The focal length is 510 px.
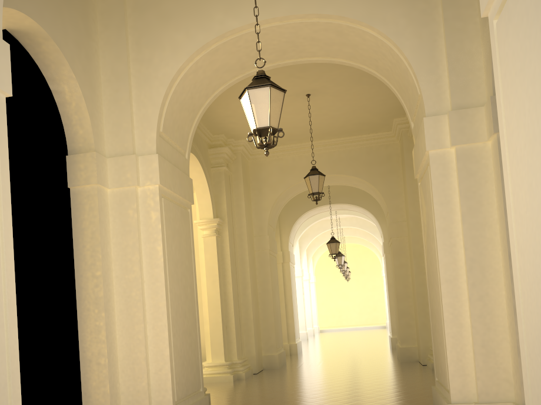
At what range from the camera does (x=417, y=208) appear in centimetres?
1393

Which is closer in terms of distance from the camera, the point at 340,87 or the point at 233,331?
the point at 340,87

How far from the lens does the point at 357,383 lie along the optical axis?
35.4 ft

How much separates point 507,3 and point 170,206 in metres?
5.33

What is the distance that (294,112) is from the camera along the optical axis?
13.4 metres

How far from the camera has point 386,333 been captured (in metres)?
28.2

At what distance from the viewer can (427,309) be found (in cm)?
1336

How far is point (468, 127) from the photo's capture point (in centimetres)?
651

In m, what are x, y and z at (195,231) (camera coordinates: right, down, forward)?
(-3.00, 1.17, 20.69)

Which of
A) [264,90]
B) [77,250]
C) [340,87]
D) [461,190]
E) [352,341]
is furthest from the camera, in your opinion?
[352,341]

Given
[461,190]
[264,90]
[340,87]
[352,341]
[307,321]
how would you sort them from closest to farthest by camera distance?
[264,90] → [461,190] → [340,87] → [352,341] → [307,321]

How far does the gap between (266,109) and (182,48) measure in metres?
2.77

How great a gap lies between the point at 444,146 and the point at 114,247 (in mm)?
4520

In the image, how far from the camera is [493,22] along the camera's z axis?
140 inches

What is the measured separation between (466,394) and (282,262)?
1382 centimetres

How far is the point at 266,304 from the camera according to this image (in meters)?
15.1

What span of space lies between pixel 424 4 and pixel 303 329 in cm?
2300

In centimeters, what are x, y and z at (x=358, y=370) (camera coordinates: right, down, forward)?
(230, 437, 1296)

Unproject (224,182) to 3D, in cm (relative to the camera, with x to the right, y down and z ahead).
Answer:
(-125, -53, 1422)

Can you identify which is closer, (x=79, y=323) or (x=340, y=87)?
(x=79, y=323)

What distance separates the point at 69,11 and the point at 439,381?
23.0 ft

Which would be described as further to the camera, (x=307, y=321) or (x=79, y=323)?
(x=307, y=321)

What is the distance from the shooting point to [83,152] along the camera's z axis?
279 inches
